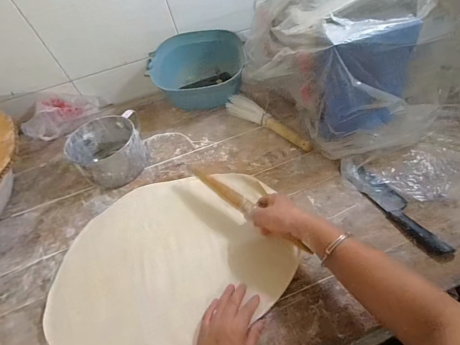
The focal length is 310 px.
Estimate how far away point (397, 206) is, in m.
0.576
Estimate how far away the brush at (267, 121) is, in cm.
74.2
